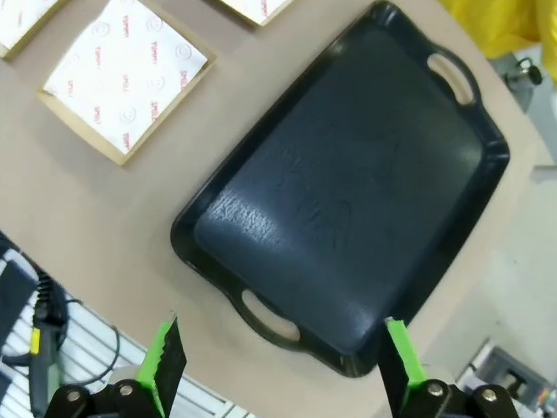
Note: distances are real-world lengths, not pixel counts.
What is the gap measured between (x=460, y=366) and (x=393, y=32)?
5.727 feet

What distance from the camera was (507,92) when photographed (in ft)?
1.566

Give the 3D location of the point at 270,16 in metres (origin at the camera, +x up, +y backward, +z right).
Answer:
(0.218, -0.371, -0.008)

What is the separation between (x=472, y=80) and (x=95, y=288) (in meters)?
0.519

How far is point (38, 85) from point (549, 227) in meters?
2.347

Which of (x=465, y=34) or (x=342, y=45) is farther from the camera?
(x=465, y=34)

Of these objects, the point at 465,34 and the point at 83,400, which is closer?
the point at 83,400

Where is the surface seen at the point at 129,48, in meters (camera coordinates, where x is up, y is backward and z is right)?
(0.169, -0.331, -0.154)

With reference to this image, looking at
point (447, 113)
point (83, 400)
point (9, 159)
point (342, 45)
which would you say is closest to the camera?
point (83, 400)

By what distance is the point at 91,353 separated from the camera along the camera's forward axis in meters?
0.453

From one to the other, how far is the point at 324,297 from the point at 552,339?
2402mm

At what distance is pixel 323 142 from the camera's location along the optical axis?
39.0cm

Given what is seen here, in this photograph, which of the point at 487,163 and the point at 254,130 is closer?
the point at 254,130

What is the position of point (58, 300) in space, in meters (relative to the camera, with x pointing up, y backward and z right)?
(-0.126, -0.437, -0.312)

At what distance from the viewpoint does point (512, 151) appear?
0.481 m

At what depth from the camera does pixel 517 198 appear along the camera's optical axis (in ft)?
1.598

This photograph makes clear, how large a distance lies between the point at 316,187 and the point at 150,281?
20.2 centimetres

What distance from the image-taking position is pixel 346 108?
0.396 metres

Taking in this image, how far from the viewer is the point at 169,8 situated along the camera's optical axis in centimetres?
34.6

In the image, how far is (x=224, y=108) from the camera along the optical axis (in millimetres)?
367

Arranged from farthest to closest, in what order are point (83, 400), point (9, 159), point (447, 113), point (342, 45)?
1. point (447, 113)
2. point (342, 45)
3. point (9, 159)
4. point (83, 400)

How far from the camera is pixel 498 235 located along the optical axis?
1.565 feet

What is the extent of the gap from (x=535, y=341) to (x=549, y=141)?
48.61 inches
